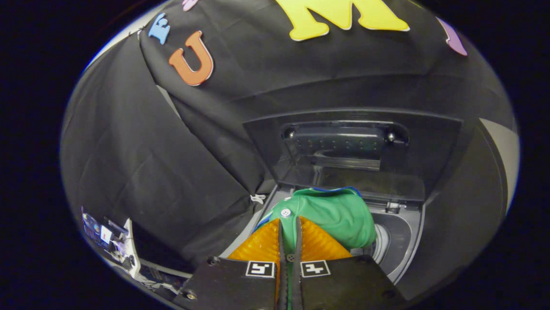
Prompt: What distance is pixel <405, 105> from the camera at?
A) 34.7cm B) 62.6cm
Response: A) 34.7cm

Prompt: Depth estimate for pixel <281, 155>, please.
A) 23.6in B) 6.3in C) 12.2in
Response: C) 12.2in

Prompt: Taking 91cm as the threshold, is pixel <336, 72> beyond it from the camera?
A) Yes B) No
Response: B) No

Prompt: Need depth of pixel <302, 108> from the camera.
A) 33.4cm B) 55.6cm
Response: B) 55.6cm

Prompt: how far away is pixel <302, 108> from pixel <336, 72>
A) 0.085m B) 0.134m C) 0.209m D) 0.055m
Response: C) 0.209m

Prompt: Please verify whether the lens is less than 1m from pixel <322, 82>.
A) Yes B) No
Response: A) Yes

